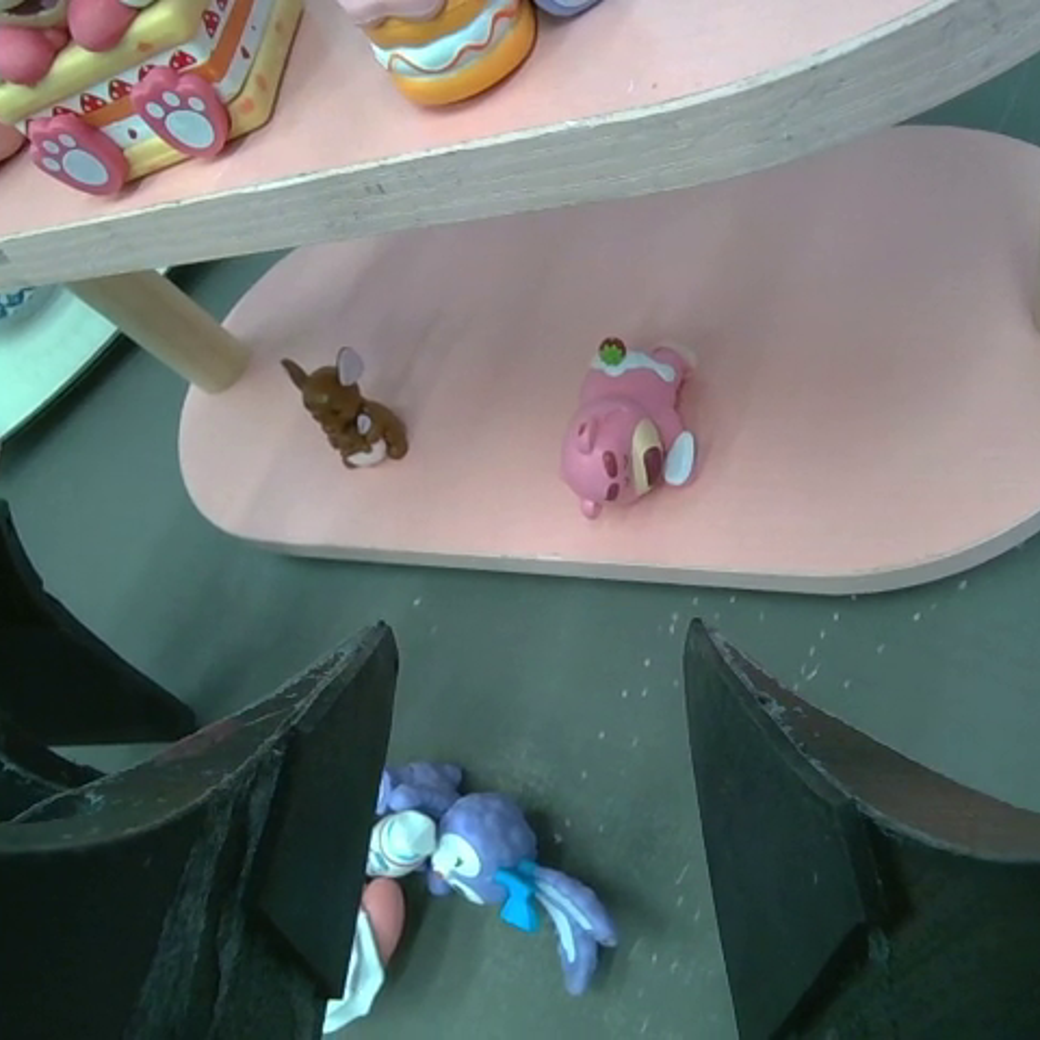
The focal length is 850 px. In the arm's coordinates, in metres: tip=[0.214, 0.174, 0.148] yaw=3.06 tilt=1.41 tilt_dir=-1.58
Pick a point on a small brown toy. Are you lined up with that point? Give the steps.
Small brown toy: at (360, 427)
Where the gripper would land if lowered straight down: (729, 798)
Error right in the picture ≈ -0.117 m
Error up in the picture ≈ 0.137 m
Picture right, in the arm's axes = (cos(yaw), sin(yaw)) = (cos(3.06), sin(3.06)) = (-0.997, 0.082)
Picture up, in the arm's axes = (-sin(yaw), cos(yaw)) = (-0.082, -0.997)
Move = error right × picture right + error up × picture up = -0.117 × (-0.997, 0.082) + 0.137 × (-0.082, -0.997) = (0.105, -0.146) m
New position = tip + move = (0.214, 0.174) + (0.105, -0.146) = (0.319, 0.028) m
Length of the move = √(0.105² + (-0.146)²) = 0.180 m
Lined up (within 0.02 m)? 0.180 ≥ 0.02, so no
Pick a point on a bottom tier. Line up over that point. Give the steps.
Bottom tier: at (891, 427)
Where the gripper would land if lowered straight down: (729, 798)
Error right in the picture ≈ 0.067 m
Error up in the picture ≈ 0.098 m
Picture right, in the arm's axes = (cos(yaw), sin(yaw)) = (cos(3.06), sin(3.06)) = (-0.997, 0.082)
Picture up, in the arm's axes = (-sin(yaw), cos(yaw)) = (-0.082, -0.997)
Move = error right × picture right + error up × picture up = 0.067 × (-0.997, 0.082) + 0.098 × (-0.082, -0.997) = (-0.075, -0.092) m
New position = tip + move = (0.214, 0.174) + (-0.075, -0.092) = (0.139, 0.082) m
Length of the move = √((-0.075)² + (-0.092)²) = 0.119 m
Lined up already (within 0.02 m)? 0.119 ≥ 0.02, so no
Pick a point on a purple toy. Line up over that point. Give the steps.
Purple toy: at (486, 854)
Where the gripper would land if lowered straight down: (729, 798)
Error right in the picture ≈ -0.067 m
Error up in the picture ≈ -0.018 m
Picture right, in the arm's axes = (cos(yaw), sin(yaw)) = (cos(3.06), sin(3.06)) = (-0.997, 0.082)
Picture up, in the arm's axes = (-sin(yaw), cos(yaw)) = (-0.082, -0.997)
Move = error right × picture right + error up × picture up = -0.067 × (-0.997, 0.082) + (-0.018) × (-0.082, -0.997) = (0.068, 0.012) m
New position = tip + move = (0.214, 0.174) + (0.068, 0.012) = (0.282, 0.186) m
Length of the move = √(0.068² + 0.012²) = 0.069 m
Lined up already (within 0.02 m)? 0.069 ≥ 0.02, so no
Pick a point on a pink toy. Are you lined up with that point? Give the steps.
Pink toy: at (631, 443)
Where the gripper would land if lowered straight down: (729, 798)
Error right in the picture ≈ -0.007 m
Error up in the picture ≈ 0.095 m
Picture right, in the arm's axes = (cos(yaw), sin(yaw)) = (cos(3.06), sin(3.06)) = (-0.997, 0.082)
Picture up, in the arm's axes = (-sin(yaw), cos(yaw)) = (-0.082, -0.997)
Move = error right × picture right + error up × picture up = -0.007 × (-0.997, 0.082) + 0.095 × (-0.082, -0.997) = (-0.001, -0.095) m
New position = tip + move = (0.214, 0.174) + (-0.001, -0.095) = (0.213, 0.079) m
Length of the move = √((-0.001)² + (-0.095)²) = 0.095 m
Lined up (within 0.02 m)? 0.095 ≥ 0.02, so no
